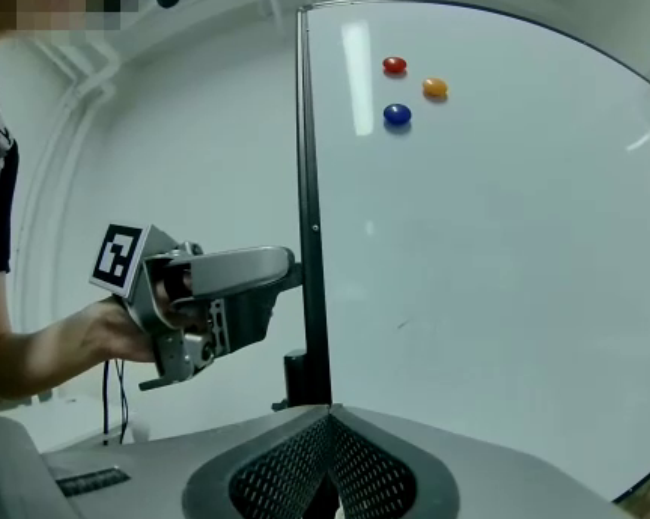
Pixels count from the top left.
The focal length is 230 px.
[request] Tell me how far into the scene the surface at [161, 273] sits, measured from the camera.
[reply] The camera is 0.166 meters from the surface at [161, 273].
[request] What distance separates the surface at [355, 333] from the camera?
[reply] 0.204 meters from the camera.
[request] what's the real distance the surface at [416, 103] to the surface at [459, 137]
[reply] Just about 0.066 meters.
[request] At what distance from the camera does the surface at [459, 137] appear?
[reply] Roughly 0.224 meters.
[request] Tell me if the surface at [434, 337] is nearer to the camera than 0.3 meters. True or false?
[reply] true
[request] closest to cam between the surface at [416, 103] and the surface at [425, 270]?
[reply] Pretty sure it's the surface at [425, 270].
